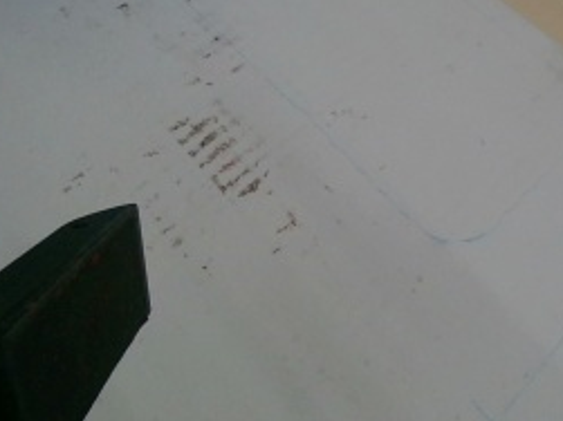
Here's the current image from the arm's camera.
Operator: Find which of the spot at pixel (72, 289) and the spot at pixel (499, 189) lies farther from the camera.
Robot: spot at pixel (499, 189)
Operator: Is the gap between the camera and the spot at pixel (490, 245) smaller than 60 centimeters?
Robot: yes
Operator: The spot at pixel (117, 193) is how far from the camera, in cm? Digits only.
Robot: 30.7
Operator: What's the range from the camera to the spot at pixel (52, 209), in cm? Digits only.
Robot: 30.3
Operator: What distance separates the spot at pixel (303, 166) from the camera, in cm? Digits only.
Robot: 31.4
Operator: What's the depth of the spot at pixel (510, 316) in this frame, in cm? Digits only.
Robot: 27.2
